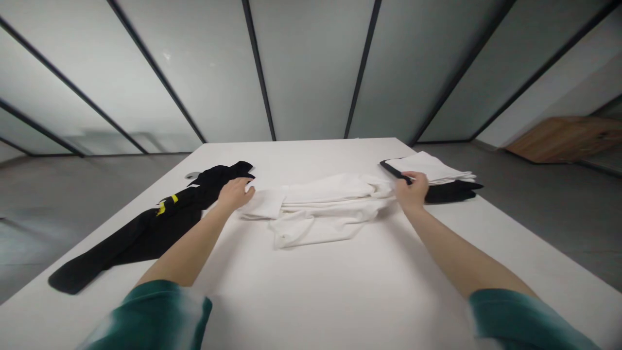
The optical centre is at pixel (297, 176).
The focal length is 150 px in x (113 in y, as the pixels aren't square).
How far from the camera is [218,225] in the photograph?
0.352 m

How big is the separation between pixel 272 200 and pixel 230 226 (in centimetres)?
15.5

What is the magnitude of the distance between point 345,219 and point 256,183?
1.191ft

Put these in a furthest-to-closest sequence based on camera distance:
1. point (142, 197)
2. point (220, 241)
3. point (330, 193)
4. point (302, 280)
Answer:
point (142, 197)
point (330, 193)
point (220, 241)
point (302, 280)

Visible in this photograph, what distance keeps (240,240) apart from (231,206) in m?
0.130

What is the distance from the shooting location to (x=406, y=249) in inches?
14.41

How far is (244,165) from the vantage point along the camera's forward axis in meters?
0.703

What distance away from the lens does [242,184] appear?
0.435 metres

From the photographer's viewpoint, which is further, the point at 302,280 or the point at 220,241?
the point at 220,241

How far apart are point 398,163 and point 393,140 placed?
408mm

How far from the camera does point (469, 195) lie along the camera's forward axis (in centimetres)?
49.5

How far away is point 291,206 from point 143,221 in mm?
466

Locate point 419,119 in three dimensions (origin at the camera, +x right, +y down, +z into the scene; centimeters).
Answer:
(156.4, -97.0, 194.3)

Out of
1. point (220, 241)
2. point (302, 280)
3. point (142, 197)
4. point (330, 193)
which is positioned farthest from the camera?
point (142, 197)

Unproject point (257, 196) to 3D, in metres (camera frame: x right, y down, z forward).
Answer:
(-0.137, 0.091, 0.516)

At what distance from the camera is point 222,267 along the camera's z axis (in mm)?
346

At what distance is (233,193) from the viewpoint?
0.403 metres

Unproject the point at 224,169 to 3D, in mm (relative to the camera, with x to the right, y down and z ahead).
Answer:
(-331, -38, 687)

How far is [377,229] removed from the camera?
0.415m

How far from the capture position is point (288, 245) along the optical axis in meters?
0.375

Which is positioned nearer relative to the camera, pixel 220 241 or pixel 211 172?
pixel 220 241

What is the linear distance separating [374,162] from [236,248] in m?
0.686
